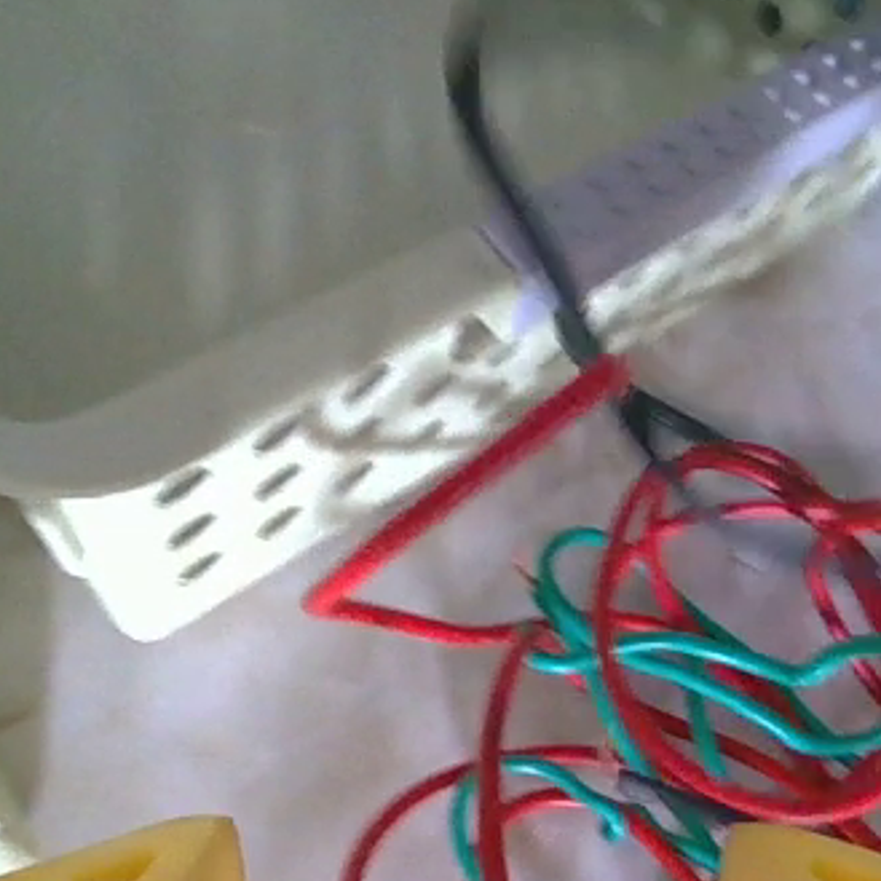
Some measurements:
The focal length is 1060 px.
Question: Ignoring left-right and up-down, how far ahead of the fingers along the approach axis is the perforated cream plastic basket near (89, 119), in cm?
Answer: 17.3 cm.

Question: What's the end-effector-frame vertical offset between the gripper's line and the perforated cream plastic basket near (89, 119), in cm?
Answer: 4.4 cm up.

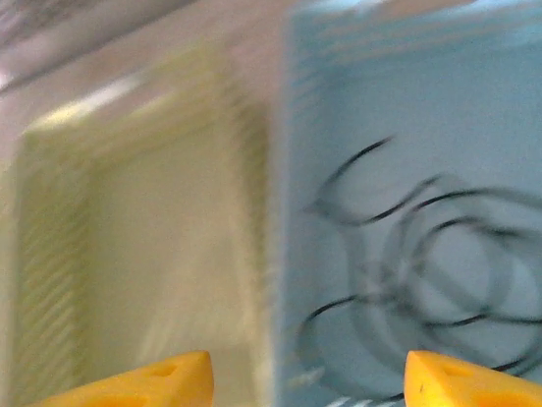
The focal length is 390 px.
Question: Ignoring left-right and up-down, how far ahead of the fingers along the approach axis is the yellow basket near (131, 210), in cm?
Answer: 28.2 cm.

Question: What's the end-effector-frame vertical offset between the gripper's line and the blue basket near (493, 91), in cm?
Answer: 3.6 cm up.

